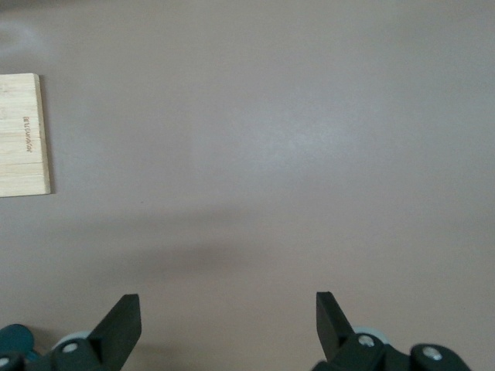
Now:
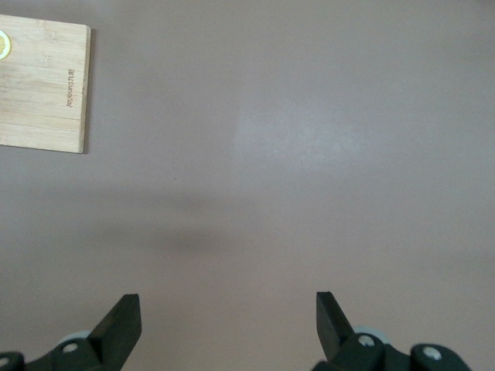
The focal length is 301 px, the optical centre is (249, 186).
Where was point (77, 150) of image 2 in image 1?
[45, 191]
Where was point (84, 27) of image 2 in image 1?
[31, 75]
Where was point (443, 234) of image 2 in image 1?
[410, 210]
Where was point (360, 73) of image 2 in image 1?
[300, 71]
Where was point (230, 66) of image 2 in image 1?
[175, 87]
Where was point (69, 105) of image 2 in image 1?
[29, 150]
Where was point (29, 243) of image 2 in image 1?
[13, 288]
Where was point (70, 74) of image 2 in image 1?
[26, 121]
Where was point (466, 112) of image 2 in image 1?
[409, 90]
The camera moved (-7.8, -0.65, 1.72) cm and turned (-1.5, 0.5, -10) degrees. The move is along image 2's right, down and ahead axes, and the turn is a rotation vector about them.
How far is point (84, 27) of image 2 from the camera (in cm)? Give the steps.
Same point in image 1: (31, 75)
Lens distortion: small
Corrected for the turn = (31, 75) rotated by (1.5, -0.5, 10) degrees = (48, 28)
Parallax in x = 48 - 84 = -36 px
Pixels from centre = 48 - 249 = -201 px
Depth = (focal length * move right - pixels from centre * move ahead) / parallax = (301 * (-7.8) - (-201) * 1.72) / (-36) = (-2347.8 - (-345.72)) / (-36) = -2002.08 / (-36) = 55.6 cm
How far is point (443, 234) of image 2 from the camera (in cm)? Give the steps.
Same point in image 1: (410, 210)
Lens distortion: small
Corrected for the turn = (410, 210) rotated by (1.5, -0.5, 10) degrees = (400, 229)
Parallax in x = 400 - 443 = -43 px
Pixels from centre = 400 - 249 = 151 px
Depth = (focal length * move right - pixels from centre * move ahead) / parallax = (301 * (-7.8) - 151 * 1.72) / (-43) = (-2347.8 - 259.72) / (-43) = -2607.52 / (-43) = 60.6 cm
